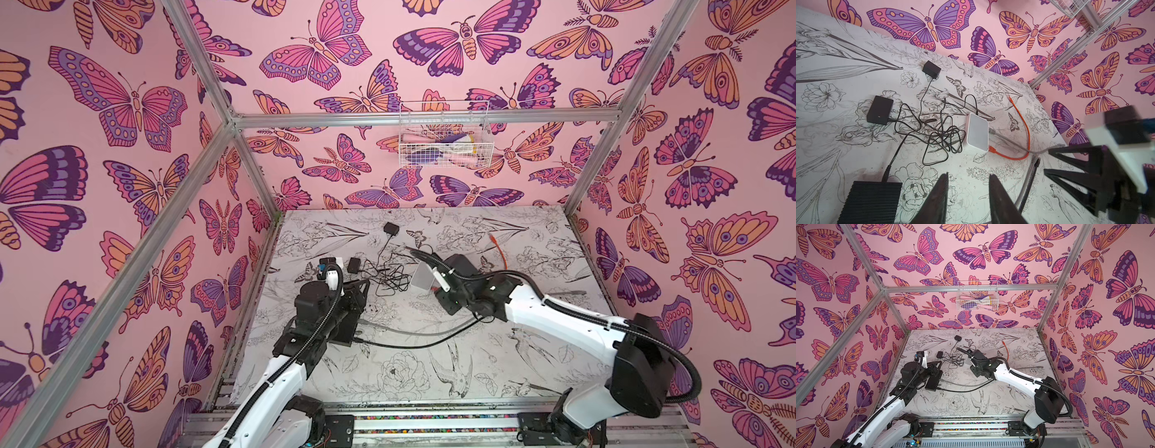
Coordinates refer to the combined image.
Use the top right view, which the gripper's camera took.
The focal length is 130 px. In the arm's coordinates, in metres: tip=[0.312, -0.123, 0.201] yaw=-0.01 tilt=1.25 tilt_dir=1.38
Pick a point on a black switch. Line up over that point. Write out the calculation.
Black switch: at (869, 201)
Where the gripper would land: (914, 210)
Gap right in the picture ≈ -0.067 m
Gap up in the picture ≈ 0.004 m
Picture right, in the arm's axes = (cos(yaw), sin(yaw)) = (cos(-0.01), sin(-0.01)) = (1.000, -0.010)
Picture up, in the arm's axes = (-sin(yaw), cos(yaw)) = (0.010, 1.000)
Move = gap right * picture right + gap up * picture up = -0.067 * (1.000, -0.010) + 0.004 * (0.010, 1.000) = (-0.067, 0.005) m
Goal = tip + move = (0.312, -0.123) + (-0.067, 0.005) = (0.245, -0.118) m
Length of the move = sqrt((-0.067)^2 + 0.005^2) = 0.067 m
Already lined up (within 0.02 m)? 0.067 >= 0.02, so no
